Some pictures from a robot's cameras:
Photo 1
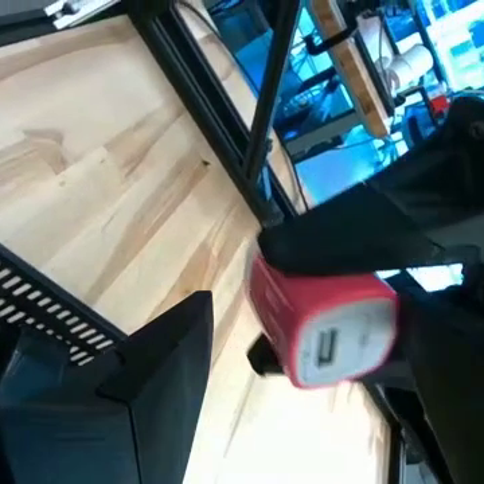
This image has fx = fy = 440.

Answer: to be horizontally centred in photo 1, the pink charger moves left.
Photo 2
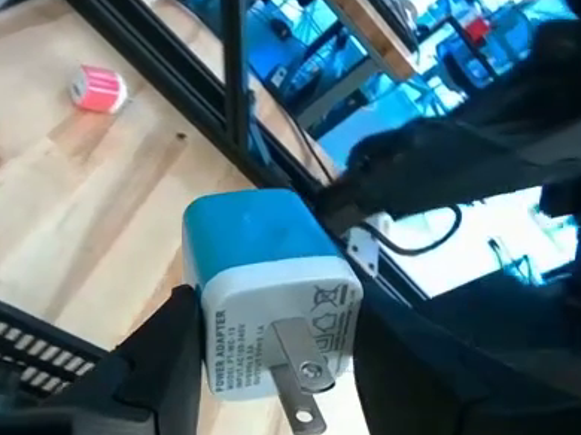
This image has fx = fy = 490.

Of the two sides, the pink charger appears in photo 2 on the left.
